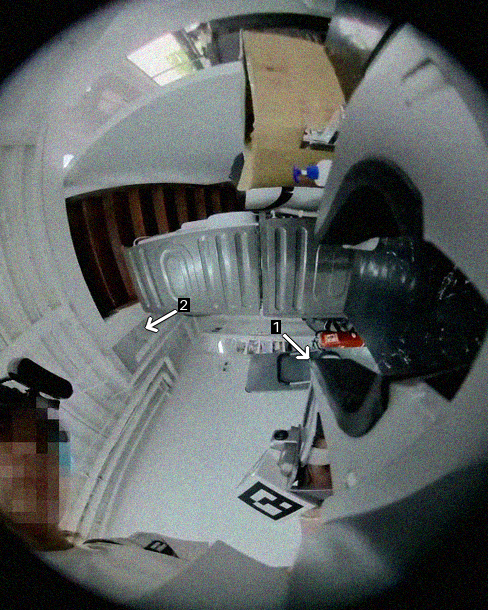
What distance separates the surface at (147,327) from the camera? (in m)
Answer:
approx. 1.98 meters
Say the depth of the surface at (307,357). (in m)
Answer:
approx. 1.84 meters
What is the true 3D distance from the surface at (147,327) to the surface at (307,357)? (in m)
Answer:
approx. 2.44 meters
